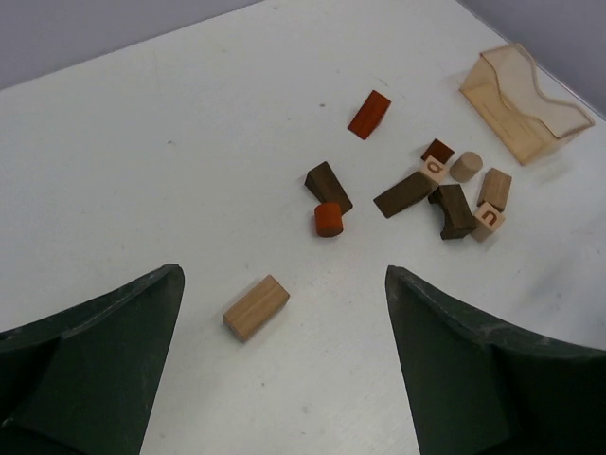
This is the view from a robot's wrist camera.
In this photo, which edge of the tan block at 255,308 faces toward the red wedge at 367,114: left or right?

right

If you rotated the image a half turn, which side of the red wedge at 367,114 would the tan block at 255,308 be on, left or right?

right

